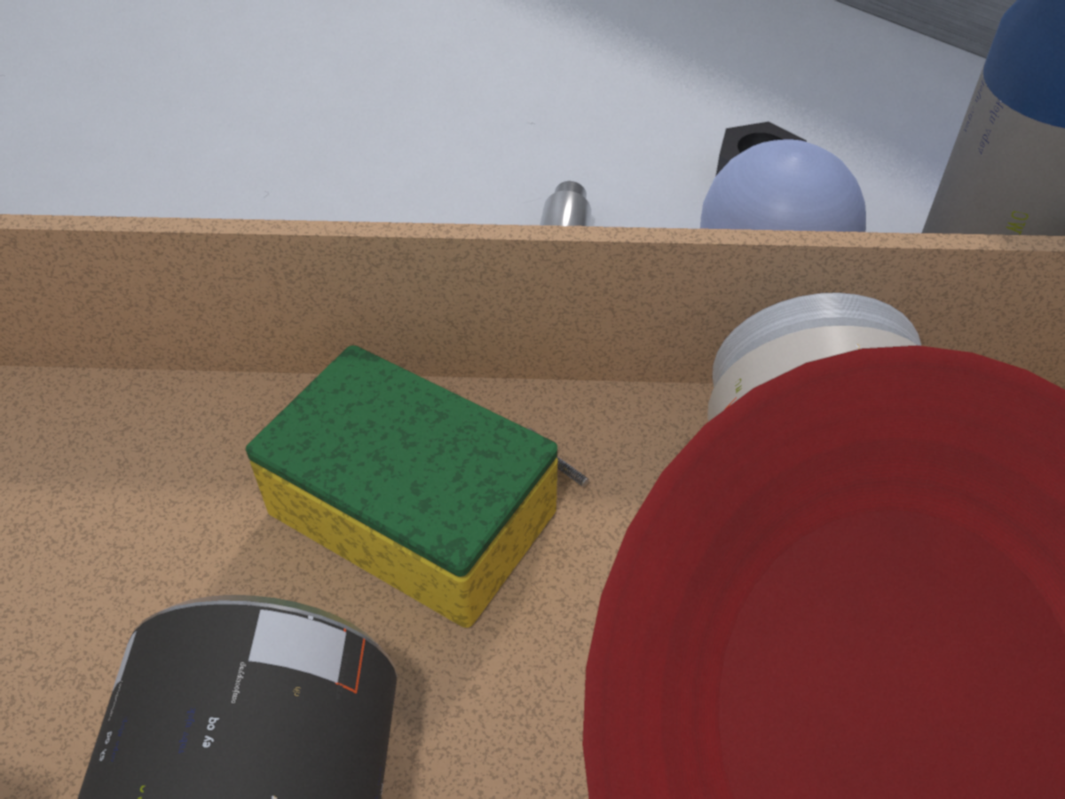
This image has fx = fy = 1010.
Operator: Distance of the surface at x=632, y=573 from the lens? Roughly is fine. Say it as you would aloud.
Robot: Nine inches.
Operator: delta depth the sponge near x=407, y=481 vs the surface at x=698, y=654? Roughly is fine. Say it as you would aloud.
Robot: Three inches.
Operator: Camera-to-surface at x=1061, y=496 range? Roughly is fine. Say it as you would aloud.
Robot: Ten inches.
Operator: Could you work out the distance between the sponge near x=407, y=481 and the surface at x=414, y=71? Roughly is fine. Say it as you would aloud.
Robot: Twelve inches.
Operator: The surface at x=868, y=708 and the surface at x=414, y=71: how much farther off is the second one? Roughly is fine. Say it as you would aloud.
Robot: Twelve inches.
